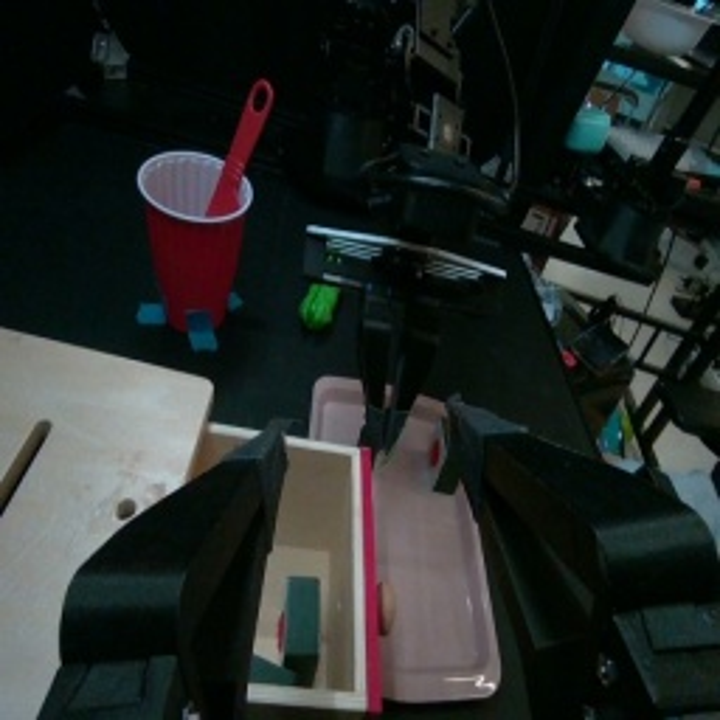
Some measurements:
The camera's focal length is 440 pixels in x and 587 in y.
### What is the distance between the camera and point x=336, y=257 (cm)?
30.5 centimeters.

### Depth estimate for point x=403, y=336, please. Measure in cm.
30.7 centimeters.

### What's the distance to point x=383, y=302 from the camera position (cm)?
30.5 centimeters.

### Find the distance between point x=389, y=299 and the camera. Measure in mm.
306 millimeters.

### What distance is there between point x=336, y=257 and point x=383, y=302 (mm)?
40 millimeters.

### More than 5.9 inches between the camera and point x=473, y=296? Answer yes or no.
Yes.

